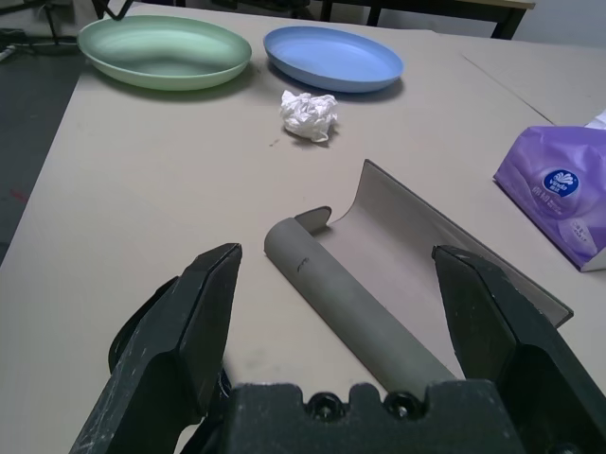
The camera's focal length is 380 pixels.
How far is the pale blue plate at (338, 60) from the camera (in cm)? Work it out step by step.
True size ≈ 17.9 cm
Edges: (265, 46), (401, 73)
Apparent size = sqrt((401 - 265)^2 + (73 - 46)^2) = 139 px
Distance from the camera = focal length * true size / apparent size = 380 * 17.9 / 139 = 48.9 cm
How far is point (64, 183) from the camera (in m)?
0.265
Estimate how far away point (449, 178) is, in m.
0.356
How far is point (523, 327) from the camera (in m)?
0.081
